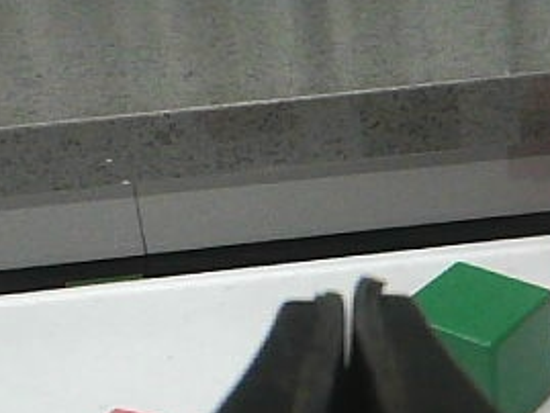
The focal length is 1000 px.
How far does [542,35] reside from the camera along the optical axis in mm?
569

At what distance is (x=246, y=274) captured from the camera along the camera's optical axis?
0.555m

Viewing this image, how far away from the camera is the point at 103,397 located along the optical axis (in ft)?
1.547

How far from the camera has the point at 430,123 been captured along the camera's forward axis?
52.6cm

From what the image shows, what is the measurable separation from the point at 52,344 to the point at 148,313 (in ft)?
0.162

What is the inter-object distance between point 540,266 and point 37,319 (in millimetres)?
265

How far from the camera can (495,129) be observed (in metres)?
0.527

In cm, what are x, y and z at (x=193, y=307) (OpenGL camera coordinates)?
(-4.2, -5.2, -53.1)

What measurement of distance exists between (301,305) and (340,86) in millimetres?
415

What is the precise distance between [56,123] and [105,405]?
15.3cm

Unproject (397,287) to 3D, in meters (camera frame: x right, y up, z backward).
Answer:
(0.063, -0.042, -0.519)

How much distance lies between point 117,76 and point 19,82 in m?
0.060

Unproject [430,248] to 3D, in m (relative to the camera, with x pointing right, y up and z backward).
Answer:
(0.088, -0.024, -0.568)

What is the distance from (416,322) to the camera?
113 mm

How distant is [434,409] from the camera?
0.092m

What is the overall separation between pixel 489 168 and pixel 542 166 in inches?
1.14

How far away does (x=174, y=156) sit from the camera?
0.539 meters

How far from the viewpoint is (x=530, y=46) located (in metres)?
0.556
